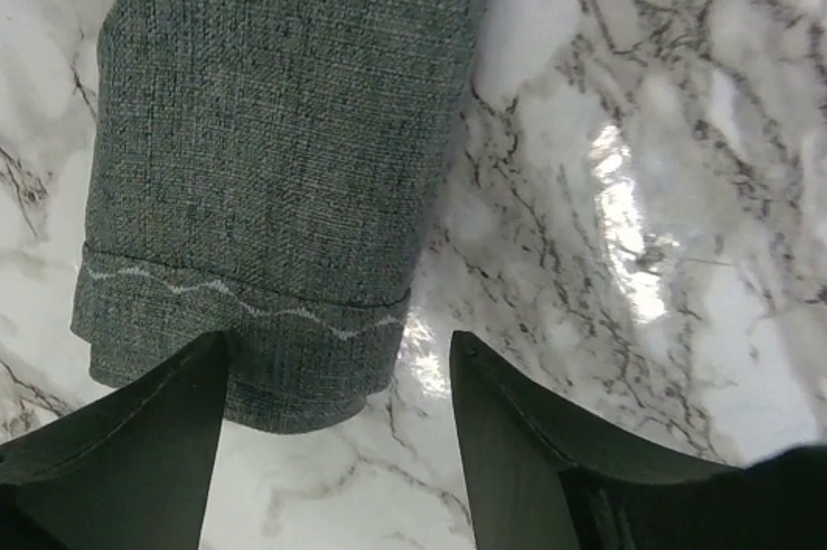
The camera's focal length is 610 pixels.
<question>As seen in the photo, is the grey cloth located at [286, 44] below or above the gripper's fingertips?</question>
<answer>above</answer>
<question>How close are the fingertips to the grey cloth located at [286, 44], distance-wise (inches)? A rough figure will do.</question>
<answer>3 in</answer>
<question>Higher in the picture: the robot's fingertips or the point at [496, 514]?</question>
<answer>the robot's fingertips</answer>
